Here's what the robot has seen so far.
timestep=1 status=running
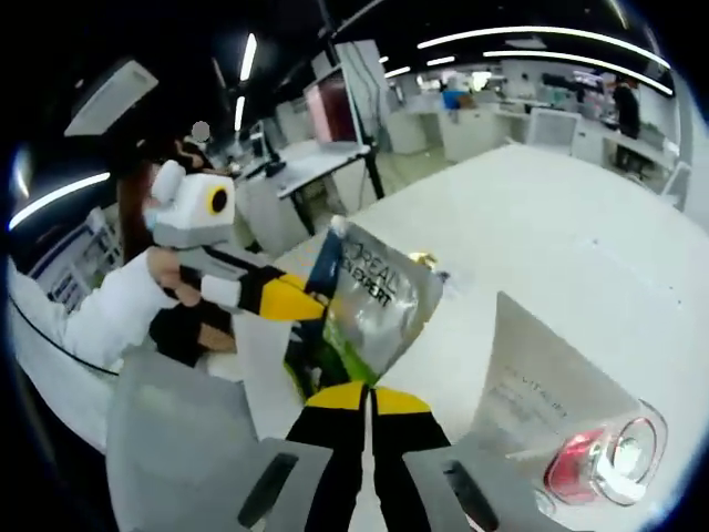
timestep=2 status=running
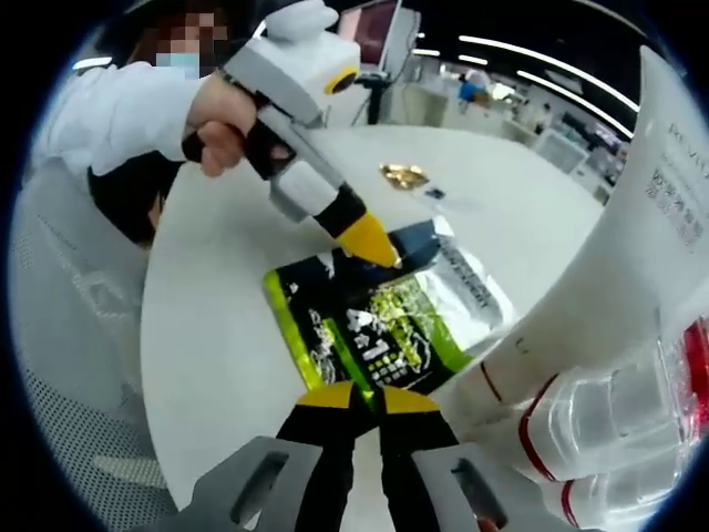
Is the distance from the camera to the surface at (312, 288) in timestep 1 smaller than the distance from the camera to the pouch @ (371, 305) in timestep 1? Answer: Nope
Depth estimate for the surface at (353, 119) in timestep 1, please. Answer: I'd say 48.1 centimetres.
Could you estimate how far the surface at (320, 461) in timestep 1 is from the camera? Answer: It's roughly 4.7 centimetres from the lens.
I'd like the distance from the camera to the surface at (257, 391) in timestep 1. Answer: Roughly 26.9 centimetres from the viewpoint.
